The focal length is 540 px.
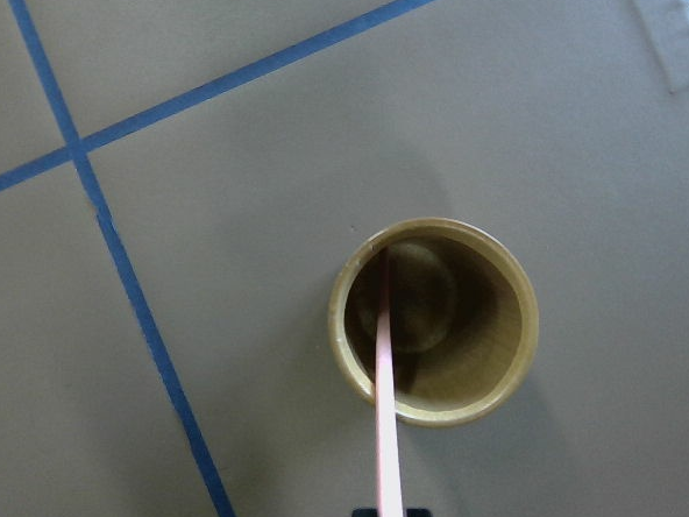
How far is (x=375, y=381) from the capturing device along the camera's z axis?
218 mm

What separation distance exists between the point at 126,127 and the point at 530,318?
27.9 centimetres

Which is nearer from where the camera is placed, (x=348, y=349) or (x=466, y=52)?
(x=348, y=349)

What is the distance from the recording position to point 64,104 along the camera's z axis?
13.86 inches

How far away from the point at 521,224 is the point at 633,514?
19.3cm

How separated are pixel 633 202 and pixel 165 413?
1.073ft

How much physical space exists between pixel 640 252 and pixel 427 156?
5.81 inches

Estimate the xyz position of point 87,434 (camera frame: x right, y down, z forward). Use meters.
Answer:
(-0.164, 0.113, 0.344)

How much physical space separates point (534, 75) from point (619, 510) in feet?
0.918

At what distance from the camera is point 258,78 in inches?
13.78

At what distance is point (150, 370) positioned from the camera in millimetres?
345

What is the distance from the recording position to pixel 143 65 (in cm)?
35.2

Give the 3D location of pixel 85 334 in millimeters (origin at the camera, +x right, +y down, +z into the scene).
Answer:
(-167, 49, 347)

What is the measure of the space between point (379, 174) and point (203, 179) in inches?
4.52

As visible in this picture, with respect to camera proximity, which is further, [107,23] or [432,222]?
[107,23]

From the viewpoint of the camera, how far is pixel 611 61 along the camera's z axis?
0.345m

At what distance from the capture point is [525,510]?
13.28 inches

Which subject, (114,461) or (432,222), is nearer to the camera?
(432,222)

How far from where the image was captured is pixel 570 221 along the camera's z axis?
1.124ft

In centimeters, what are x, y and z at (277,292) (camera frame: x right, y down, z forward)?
(-4.3, 2.2, 34.5)

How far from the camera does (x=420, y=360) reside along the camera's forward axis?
31.5 cm
